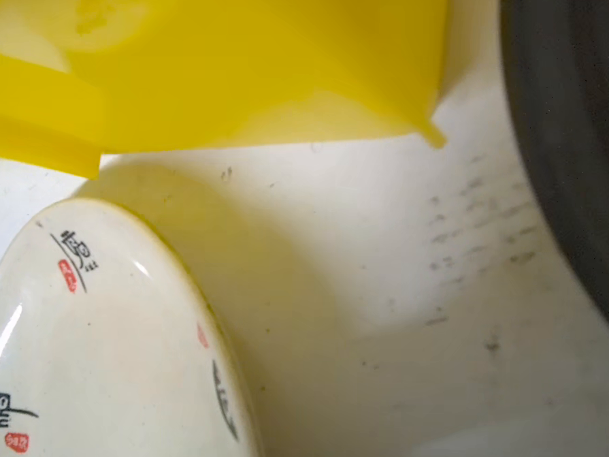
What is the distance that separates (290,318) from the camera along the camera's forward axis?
0.110 m

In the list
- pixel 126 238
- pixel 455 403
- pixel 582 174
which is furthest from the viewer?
pixel 126 238

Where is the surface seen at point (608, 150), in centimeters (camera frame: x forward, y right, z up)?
(7.2, 4.4, 1.0)

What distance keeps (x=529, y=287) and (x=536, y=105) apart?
0.031 meters

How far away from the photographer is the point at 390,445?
0.097 m

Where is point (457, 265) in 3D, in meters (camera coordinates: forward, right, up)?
(0.093, 0.030, -0.007)

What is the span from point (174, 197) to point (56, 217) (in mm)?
38

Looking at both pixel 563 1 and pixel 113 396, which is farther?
pixel 113 396

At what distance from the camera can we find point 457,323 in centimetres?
9.2

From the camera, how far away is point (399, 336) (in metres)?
0.098

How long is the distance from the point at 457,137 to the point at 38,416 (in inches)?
6.19

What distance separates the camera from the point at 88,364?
0.460 ft

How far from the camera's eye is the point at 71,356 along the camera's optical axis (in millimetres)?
144

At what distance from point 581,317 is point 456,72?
0.158 feet

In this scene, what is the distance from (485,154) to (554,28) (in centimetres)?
2.3

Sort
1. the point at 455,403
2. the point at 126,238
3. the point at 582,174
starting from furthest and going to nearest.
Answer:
the point at 126,238, the point at 455,403, the point at 582,174

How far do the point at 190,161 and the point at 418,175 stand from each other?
0.065 meters

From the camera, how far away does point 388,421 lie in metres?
0.097

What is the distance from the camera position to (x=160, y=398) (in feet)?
0.409

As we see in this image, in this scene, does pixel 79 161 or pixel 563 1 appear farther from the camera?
pixel 79 161

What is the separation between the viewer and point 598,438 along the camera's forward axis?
0.261 ft

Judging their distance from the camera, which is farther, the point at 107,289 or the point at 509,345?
the point at 107,289

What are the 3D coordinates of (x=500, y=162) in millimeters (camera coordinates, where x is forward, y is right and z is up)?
(90, 36, 11)
